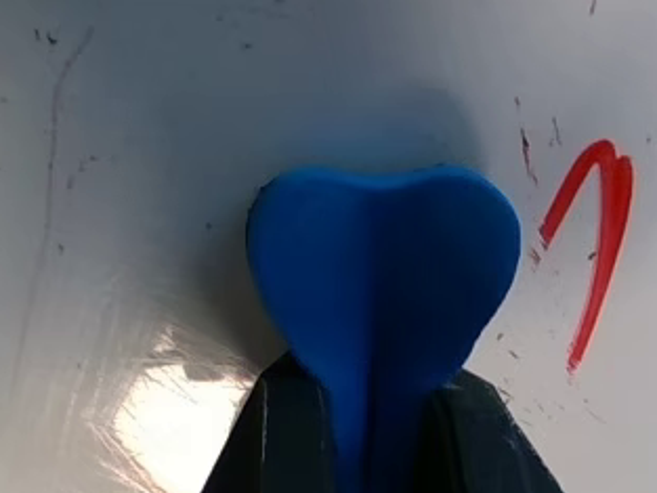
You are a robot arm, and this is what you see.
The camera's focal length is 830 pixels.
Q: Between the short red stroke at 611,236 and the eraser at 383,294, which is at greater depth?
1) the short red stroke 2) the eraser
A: 1) the short red stroke
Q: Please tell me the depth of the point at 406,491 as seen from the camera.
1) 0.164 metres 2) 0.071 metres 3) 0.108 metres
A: 3) 0.108 metres
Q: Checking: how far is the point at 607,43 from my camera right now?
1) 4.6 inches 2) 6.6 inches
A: 1) 4.6 inches
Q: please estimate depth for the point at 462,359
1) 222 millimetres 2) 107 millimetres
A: 2) 107 millimetres
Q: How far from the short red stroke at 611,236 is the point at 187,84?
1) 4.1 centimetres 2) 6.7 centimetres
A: 2) 6.7 centimetres
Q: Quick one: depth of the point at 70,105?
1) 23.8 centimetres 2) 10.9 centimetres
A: 2) 10.9 centimetres
